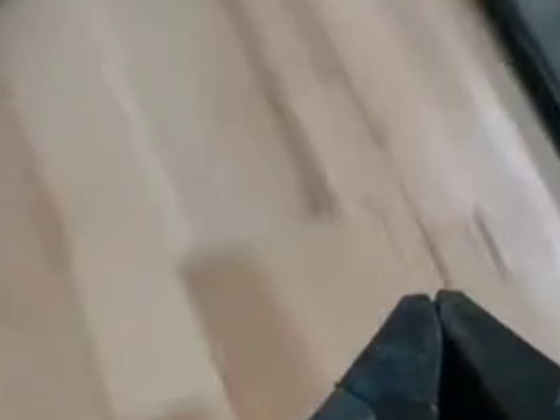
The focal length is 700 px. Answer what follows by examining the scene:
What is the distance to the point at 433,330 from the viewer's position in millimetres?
87

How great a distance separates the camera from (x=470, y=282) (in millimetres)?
294

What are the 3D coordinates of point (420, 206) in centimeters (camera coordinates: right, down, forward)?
(6.1, -0.1, 30.1)

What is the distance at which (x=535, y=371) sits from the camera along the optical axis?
0.073 m

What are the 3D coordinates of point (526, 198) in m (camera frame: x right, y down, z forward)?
(0.120, -0.006, 0.332)

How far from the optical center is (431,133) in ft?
1.078

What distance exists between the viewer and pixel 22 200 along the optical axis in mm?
257

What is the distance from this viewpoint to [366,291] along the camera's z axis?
0.274 metres

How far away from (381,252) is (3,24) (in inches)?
6.67

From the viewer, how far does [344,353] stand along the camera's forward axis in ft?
0.854

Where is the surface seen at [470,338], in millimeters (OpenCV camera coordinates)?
(23, 16, 84)

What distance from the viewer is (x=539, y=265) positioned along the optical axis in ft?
1.027

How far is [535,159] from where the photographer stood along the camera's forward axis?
1.144 ft
